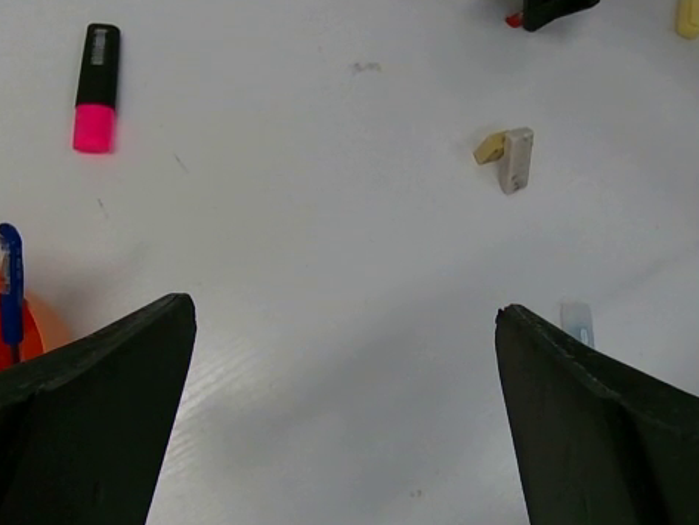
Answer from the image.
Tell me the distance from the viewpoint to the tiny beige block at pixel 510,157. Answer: Close to 454 mm.
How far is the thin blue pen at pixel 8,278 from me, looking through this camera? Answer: It's about 289 mm away.
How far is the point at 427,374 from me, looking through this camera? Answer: Estimated at 432 mm.
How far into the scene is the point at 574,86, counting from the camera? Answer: It's about 524 mm away.
